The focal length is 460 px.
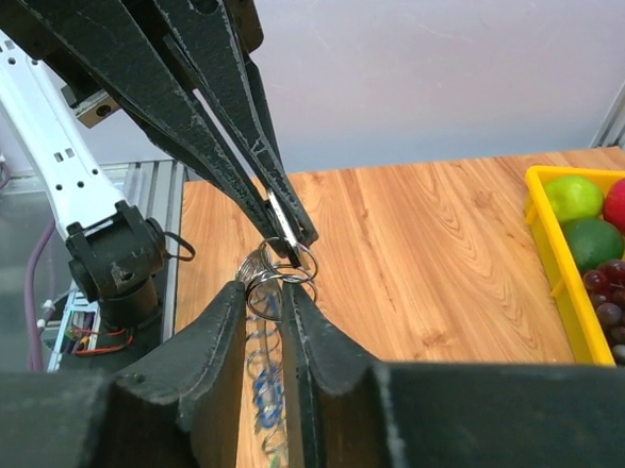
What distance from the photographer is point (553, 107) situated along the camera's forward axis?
778 mm

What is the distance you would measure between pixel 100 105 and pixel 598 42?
0.774 m

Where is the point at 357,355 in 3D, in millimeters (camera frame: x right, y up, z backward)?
(8, -23, -86)

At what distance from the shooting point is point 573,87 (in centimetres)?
75.8

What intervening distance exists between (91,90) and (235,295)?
0.327 ft

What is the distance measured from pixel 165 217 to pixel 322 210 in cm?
22.3

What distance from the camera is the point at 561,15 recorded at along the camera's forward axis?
0.676 metres

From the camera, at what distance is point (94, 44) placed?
4.34 inches

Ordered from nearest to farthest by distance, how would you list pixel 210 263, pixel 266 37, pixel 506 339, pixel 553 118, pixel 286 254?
1. pixel 286 254
2. pixel 506 339
3. pixel 210 263
4. pixel 266 37
5. pixel 553 118

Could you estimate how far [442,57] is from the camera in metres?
0.688

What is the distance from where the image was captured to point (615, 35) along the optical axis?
71.0 cm

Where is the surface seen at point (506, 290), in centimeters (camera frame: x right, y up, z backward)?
(22.6, -6.7, -56.2)

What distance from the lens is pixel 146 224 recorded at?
1.382 ft

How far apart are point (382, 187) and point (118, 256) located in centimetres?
42.0

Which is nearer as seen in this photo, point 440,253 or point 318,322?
point 318,322

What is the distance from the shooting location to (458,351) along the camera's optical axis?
0.498 m

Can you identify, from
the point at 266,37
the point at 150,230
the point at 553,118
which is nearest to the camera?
the point at 150,230

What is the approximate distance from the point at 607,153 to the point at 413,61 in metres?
0.361

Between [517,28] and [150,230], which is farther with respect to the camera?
[517,28]

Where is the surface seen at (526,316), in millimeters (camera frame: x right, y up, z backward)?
(237, -93, -536)

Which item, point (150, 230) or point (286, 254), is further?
point (150, 230)

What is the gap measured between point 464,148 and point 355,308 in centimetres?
41.0

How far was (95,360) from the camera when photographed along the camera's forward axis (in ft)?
1.509
